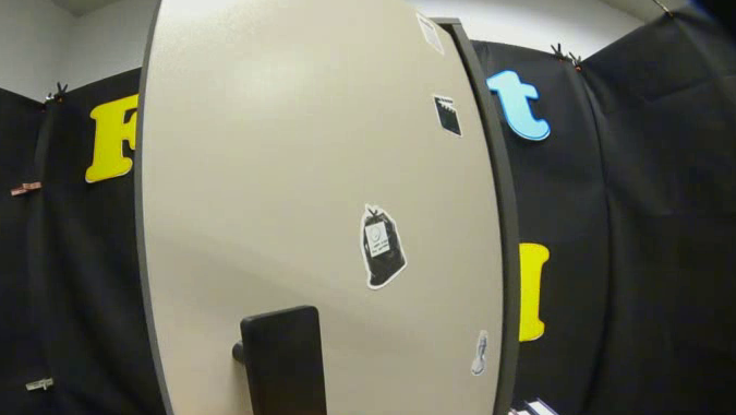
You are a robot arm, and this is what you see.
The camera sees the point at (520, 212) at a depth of 972 mm.
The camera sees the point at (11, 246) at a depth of 606 mm.
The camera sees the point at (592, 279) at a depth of 959 mm.
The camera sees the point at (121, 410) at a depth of 646 mm.
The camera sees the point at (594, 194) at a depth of 992 mm.
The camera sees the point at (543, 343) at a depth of 930 mm.
